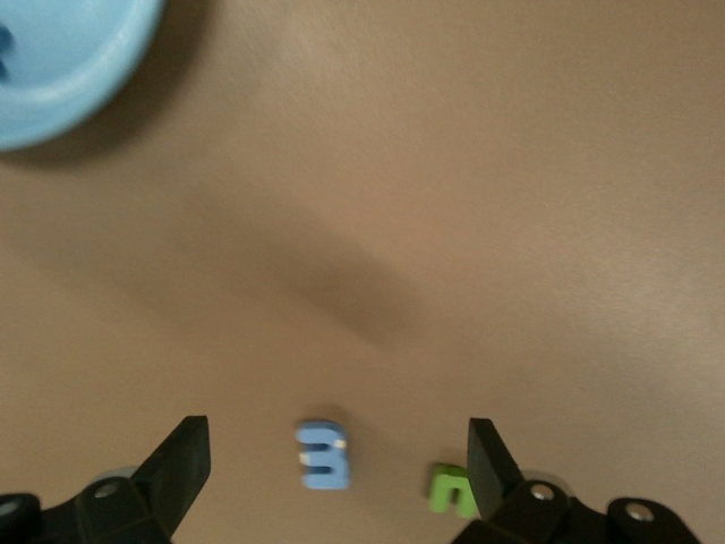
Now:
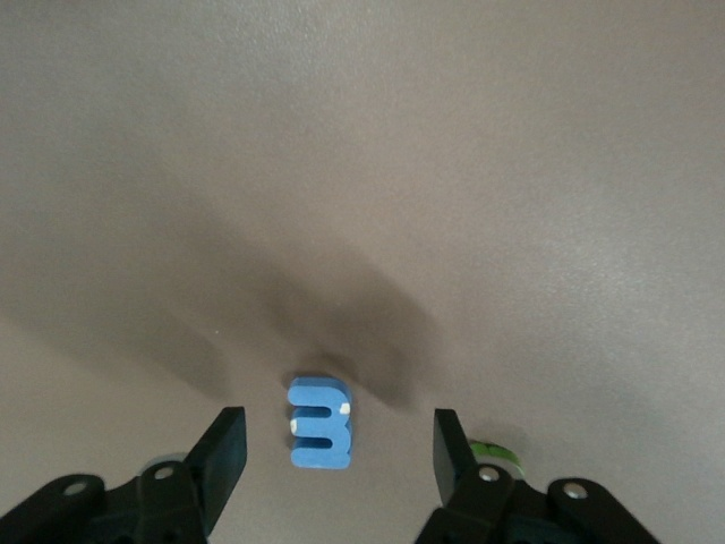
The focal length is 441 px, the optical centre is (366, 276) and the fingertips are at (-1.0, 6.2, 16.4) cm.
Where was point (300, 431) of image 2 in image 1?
[308, 461]
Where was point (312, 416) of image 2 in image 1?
[316, 450]
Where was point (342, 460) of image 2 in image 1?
[343, 482]
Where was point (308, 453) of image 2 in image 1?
[315, 478]
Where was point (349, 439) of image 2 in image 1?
[347, 466]
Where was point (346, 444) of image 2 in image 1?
[345, 471]
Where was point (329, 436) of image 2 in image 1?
[331, 465]
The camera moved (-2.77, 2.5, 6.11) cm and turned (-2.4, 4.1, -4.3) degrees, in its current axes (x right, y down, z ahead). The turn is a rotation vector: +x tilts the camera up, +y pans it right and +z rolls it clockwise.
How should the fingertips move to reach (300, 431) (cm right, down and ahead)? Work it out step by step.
In image 1: (308, 461)
Lens distortion: small
With the camera's turn undone = (308, 461) rotated by (2.4, -4.1, 4.3) degrees = (264, 436)
Disparity in x = 264 - 300 = -36 px
Pixels from centre = 264 - 366 = -102 px
Depth = (focal length · move right - pixels from centre · move ahead) / disparity = (441 · (-2.77) - (-102) · 6.11) / (-36) = (-1221.57 - (-623.22)) / (-36) = -598.35 / (-36) = 16.6 cm
Right of the camera = (x - centre x) · depth / focal length = (300 - 366) · 16.6 / 441 = -2.5 cm
Down from the camera = (y - centre y) · depth / focal length = (431 - 276) · 16.6 / 441 = 5.8 cm
Offset = (right, down, depth) - fingertips = (-2.5, 5.8, 16.6) - (-1.0, 6.2, 16.4) = (-1.5, -0.4, 0.2) cm
Between the fingers? yes
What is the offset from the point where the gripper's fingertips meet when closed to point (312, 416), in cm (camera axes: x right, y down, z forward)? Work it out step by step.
In image 1: (316, 450)
Lens distortion: small
With the camera's turn undone = (316, 450) rotated by (2.4, -4.1, 4.3) degrees = (273, 426)
Disparity in x = 273 - 312 = -39 px
Pixels from centre = 273 - 366 = -93 px
Depth = (focal length · move right - pixels from centre · move ahead) / disparity = (441 · (-2.77) - (-93) · 6.11) / (-39) = (-1221.57 - (-568.23)) / (-39) = -653.34 / (-39) = 16.8 cm
Right of the camera = (x - centre x) · depth / focal length = (312 - 366) · 16.8 / 441 = -2.1 cm
Down from the camera = (y - centre y) · depth / focal length = (416 - 276) · 16.8 / 441 = 5.3 cm
Offset = (right, down, depth) - fingertips = (-2.1, 5.3, 16.8) - (-1.0, 6.2, 16.4) = (-1.1, -0.9, 0.4) cm
Between the fingers? yes
